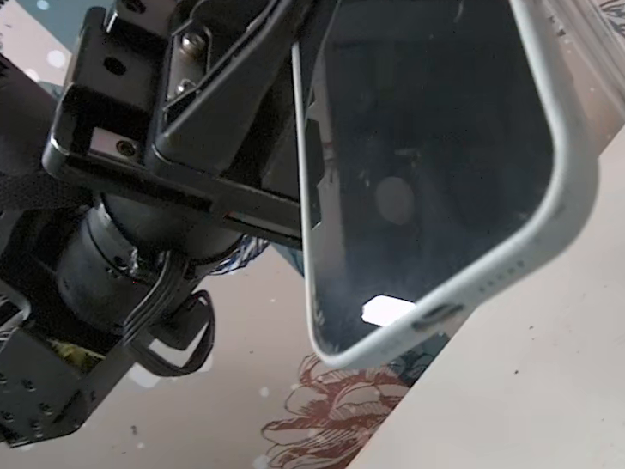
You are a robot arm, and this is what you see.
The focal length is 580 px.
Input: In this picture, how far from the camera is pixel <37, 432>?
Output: 306 millimeters.
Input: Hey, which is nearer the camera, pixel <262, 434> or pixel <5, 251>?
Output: Pixel <5, 251>.
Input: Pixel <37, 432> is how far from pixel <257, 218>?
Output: 167 millimeters.
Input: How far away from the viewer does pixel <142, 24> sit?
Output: 213 millimeters.
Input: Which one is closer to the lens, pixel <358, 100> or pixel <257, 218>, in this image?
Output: Pixel <358, 100>.
